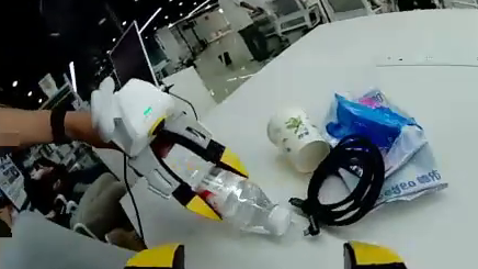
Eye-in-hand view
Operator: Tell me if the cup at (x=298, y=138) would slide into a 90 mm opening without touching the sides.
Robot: Yes.
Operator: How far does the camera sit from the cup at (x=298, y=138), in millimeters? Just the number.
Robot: 291
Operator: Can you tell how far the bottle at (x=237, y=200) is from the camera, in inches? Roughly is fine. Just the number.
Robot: 10
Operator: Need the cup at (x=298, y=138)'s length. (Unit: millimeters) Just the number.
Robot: 93
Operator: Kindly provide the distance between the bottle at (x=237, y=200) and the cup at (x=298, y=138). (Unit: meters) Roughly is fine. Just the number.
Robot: 0.11
